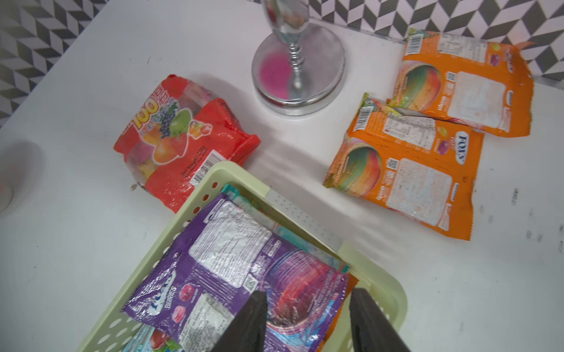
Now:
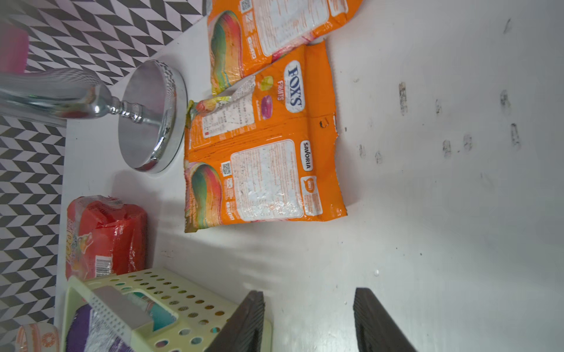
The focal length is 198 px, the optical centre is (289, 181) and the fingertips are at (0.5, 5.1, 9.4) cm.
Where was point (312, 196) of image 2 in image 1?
[447, 217]
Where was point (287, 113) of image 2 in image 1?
[455, 160]
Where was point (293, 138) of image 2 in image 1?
[452, 177]
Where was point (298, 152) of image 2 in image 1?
[452, 187]
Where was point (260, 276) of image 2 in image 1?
[371, 248]
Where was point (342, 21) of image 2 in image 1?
[500, 134]
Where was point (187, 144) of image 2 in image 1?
[356, 122]
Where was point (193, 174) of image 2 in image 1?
[356, 149]
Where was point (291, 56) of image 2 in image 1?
[463, 128]
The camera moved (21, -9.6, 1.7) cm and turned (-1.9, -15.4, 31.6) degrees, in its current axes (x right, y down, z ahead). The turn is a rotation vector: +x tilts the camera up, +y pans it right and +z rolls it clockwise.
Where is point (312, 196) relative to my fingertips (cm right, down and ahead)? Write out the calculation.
In image 1: (447, 217)
Lens distortion: small
With the camera's turn undone = (447, 217) rotated by (1.9, 15.4, -31.6) degrees = (551, 86)
Shift in x = 551 − 312 = 239 px
Pixels from centre = 551 − 289 = 262 px
Depth = (focal length × move right − pixels from centre × move ahead) ÷ shift = (198 × 21 − 262 × 1.7) ÷ 239 = (4158 − 445.4) ÷ 239 = 3712.6 ÷ 239 = 15.5 cm
Right of the camera = (x − centre x) × depth ÷ focal length = (312 − 289) × 15.5 ÷ 198 = 1.8 cm
Down from the camera = (y − centre y) × depth ÷ focal length = (196 − 181) × 15.5 ÷ 198 = 1.2 cm
Offset = (right, down, depth) − fingertips = (1.8, 1.2, 15.5) − (0.5, 5.1, 9.4) = (1.3, -3.9, 6.1) cm
Would closing now pinch that exact spot? no
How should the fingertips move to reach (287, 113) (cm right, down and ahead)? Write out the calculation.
In image 1: (455, 160)
Lens distortion: small
With the camera's turn undone = (455, 160) rotated by (1.9, 15.4, -31.6) degrees = (520, 16)
Shift in x = 520 − 287 = 233 px
Pixels from centre = 520 − 289 = 231 px
Depth = (focal length × move right − pixels from centre × move ahead) ÷ shift = (198 × 21 − 231 × 1.7) ÷ 233 = (4158 − 392.7) ÷ 233 = 3765.3 ÷ 233 = 16.2 cm
Right of the camera ≈ -0.2 cm
Down from the camera ≈ -5.2 cm
Offset = (right, down, depth) − fingertips = (-0.2, -5.2, 16.2) − (0.5, 5.1, 9.4) = (-0.7, -10.3, 6.8) cm
Would closing now pinch that exact spot? no
